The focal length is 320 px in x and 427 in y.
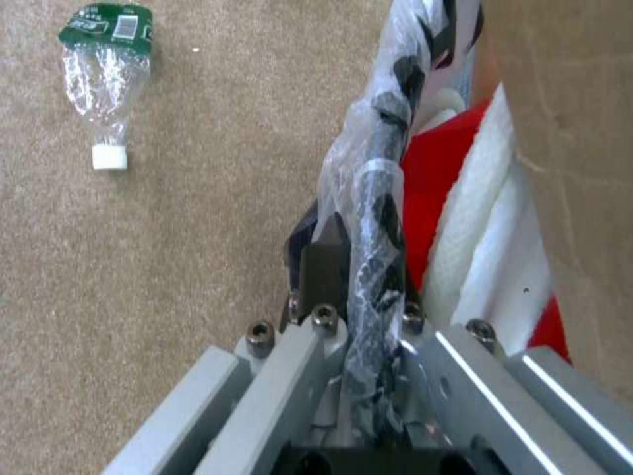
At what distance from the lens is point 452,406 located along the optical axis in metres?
0.083

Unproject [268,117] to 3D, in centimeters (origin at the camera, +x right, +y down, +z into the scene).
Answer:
(-6.2, -11.9, 42.0)

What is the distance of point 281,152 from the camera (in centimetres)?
41.5

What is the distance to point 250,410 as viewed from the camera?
0.226ft

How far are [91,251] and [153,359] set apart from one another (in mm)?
111

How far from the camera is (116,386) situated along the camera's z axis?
12.76 inches

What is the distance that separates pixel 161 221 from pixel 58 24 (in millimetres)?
219

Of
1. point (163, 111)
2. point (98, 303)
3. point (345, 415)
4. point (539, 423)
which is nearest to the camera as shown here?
point (539, 423)

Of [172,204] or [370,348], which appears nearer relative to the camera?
[370,348]

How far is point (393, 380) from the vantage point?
3.95 inches

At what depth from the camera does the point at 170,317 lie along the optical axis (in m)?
0.348

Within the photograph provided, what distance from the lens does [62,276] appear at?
0.331 metres

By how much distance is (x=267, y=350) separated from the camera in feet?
0.310

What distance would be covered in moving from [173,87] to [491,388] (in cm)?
42.4

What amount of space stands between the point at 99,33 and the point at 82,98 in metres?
0.062

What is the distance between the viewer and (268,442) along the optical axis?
6.4 cm

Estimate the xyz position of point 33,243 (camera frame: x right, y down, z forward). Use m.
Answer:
(-0.293, 0.004, 0.330)

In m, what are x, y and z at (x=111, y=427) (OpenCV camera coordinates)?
(-0.204, 0.142, 0.316)

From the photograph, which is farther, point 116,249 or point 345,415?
point 116,249

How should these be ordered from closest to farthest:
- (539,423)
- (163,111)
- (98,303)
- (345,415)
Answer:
(539,423)
(345,415)
(98,303)
(163,111)

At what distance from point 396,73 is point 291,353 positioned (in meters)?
0.096

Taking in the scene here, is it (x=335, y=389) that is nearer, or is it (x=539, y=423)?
(x=539, y=423)
